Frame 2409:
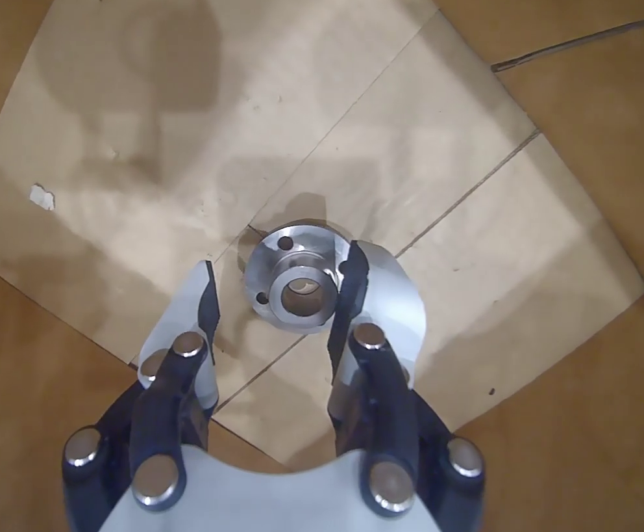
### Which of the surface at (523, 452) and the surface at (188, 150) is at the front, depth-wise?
the surface at (188, 150)

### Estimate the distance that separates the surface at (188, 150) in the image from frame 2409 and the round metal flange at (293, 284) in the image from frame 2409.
about 0.074 m

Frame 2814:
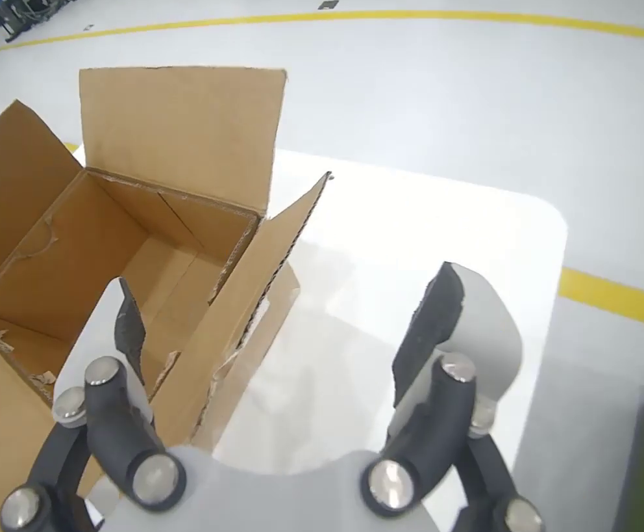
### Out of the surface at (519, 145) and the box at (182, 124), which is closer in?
the box at (182, 124)

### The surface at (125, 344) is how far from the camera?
about 0.089 m

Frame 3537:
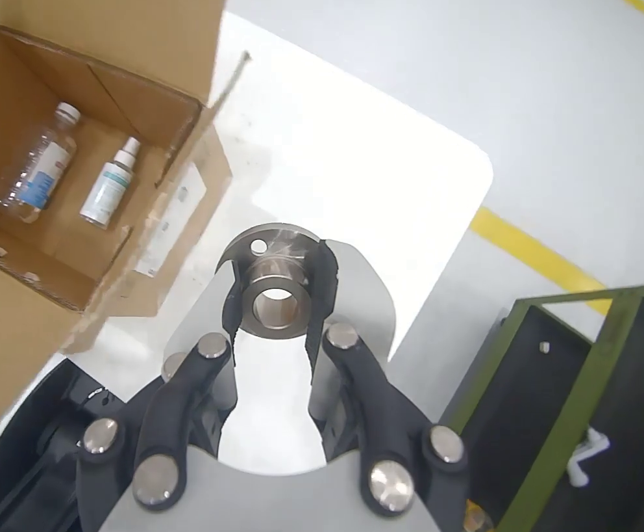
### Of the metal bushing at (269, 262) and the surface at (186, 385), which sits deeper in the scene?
the metal bushing at (269, 262)

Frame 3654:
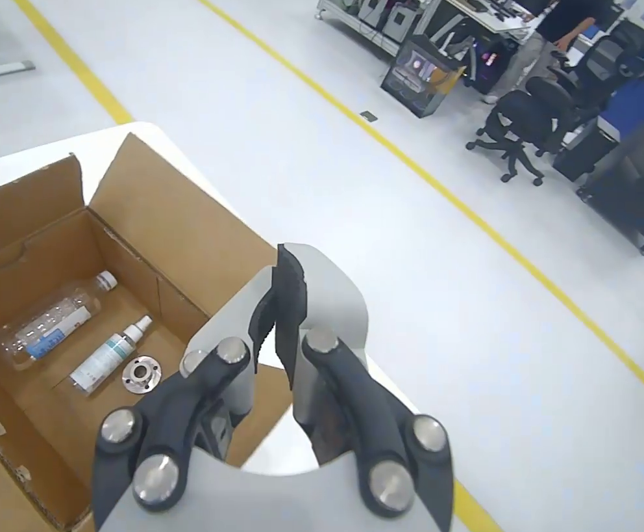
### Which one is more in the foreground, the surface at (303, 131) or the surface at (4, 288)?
the surface at (4, 288)

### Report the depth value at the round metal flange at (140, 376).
about 0.435 m

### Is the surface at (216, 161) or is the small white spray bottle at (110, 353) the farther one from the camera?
the surface at (216, 161)

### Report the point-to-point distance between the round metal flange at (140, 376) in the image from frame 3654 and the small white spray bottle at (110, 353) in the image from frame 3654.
about 0.058 m

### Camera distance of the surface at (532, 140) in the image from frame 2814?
about 1.239 m

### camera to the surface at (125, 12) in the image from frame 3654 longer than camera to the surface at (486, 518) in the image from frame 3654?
yes

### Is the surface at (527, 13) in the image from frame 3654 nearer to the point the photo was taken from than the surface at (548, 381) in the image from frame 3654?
no

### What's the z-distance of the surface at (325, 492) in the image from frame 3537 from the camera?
about 0.057 m

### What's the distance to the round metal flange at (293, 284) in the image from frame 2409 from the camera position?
about 0.144 m

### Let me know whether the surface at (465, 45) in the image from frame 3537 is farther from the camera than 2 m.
no

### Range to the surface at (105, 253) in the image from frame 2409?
about 0.138 m

